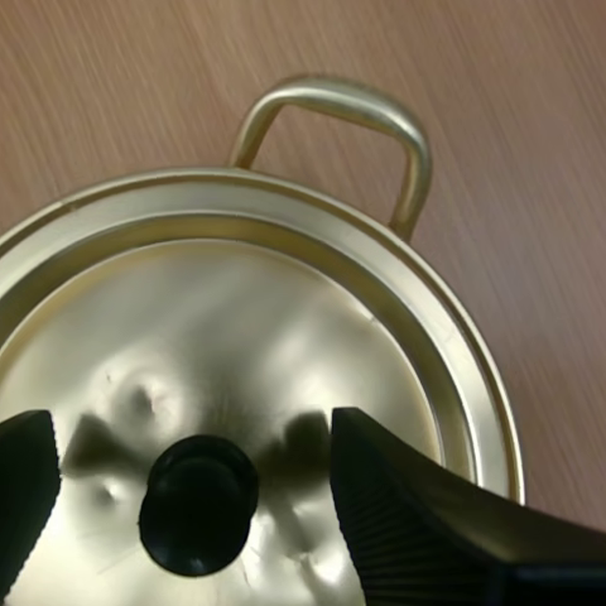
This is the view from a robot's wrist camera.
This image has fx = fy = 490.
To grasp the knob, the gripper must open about 2.4 cm.
